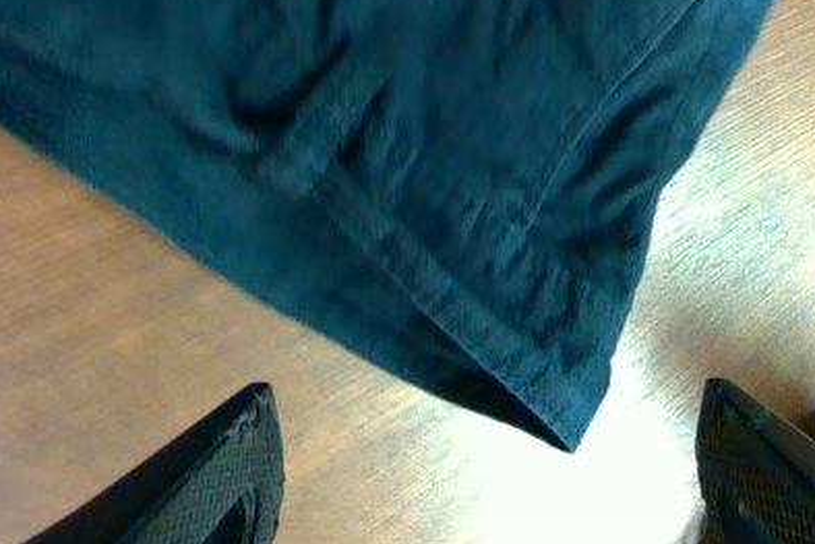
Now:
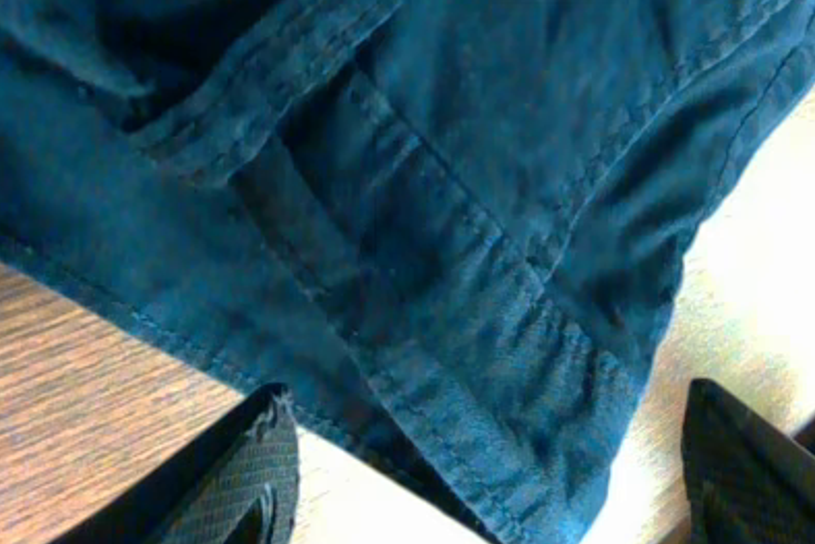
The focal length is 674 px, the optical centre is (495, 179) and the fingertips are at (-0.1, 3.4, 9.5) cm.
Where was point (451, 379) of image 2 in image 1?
[463, 288]
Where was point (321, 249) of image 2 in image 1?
[370, 220]
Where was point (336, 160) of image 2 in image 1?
[370, 167]
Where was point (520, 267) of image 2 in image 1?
[502, 223]
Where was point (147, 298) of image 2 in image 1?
[274, 281]
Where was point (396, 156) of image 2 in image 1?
[406, 161]
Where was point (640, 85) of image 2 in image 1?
[575, 96]
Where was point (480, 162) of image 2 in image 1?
[462, 159]
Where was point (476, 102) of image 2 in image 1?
[453, 122]
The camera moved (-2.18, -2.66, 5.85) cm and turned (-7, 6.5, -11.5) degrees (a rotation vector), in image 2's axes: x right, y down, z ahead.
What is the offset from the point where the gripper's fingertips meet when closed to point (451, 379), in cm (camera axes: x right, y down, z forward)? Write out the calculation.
Same point in image 1: (463, 288)
Lens distortion: small
Corrected for the turn = (463, 288) rotated by (7, -6.5, 11.5) degrees = (374, 190)
Shift in y = 190 - 379 = -189 px
Pixels from centre = 190 - 179 = 11 px
Depth = (focal length * move down - pixels from centre * move ahead) / shift = (674 * (-2.66) - 11 * 5.85) / (-189) = (-1792.84 - 64.35) / (-189) = -1857.19 / (-189) = 9.8 cm
Right of the camera = (x - centre x) * depth / focal length = (451 - 495) * 9.8 / 674 = -0.6 cm
Down from the camera = (y - centre y) * depth / focal length = (379 - 179) * 9.8 / 674 = 2.9 cm
From the fingertips = (right, down, depth) - fingertips = (-0.6, 2.9, 9.8) - (-0.1, 3.4, 9.5) = (-0.5, -0.5, 0.3) cm
Between the fingers? yes
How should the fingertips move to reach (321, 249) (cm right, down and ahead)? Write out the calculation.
Same point in image 1: (370, 220)
Lens distortion: small
Corrected for the turn = (370, 220) rotated by (7, -6.5, 11.5) degrees = (291, 104)
Shift in y = 104 - 249 = -145 px
Pixels from centre = 104 - 179 = -75 px
Depth = (focal length * move down - pixels from centre * move ahead) / shift = (674 * (-2.66) - (-75) * 5.85) / (-145) = (-1792.84 - (-438.75)) / (-145) = -1354.09 / (-145) = 9.3 cm
Right of the camera = (x - centre x) * depth / focal length = (321 - 495) * 9.3 / 674 = -2.4 cm
Down from the camera = (y - centre y) * depth / focal length = (249 - 179) * 9.3 / 674 = 1.0 cm
From the fingertips = (right, down, depth) - fingertips = (-2.4, 1.0, 9.3) - (-0.1, 3.4, 9.5) = (-2.3, -2.4, -0.2) cm
Between the fingers? no
